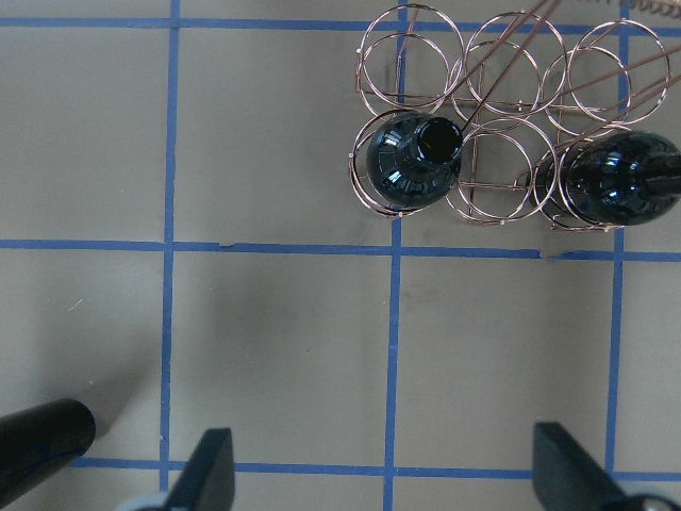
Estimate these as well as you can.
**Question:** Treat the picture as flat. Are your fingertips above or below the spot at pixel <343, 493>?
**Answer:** above

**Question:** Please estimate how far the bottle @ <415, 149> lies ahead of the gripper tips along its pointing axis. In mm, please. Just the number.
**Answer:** 126

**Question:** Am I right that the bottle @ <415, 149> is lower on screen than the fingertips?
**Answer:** no

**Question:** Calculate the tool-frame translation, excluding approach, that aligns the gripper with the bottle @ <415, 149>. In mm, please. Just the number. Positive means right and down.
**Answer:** 28, -107

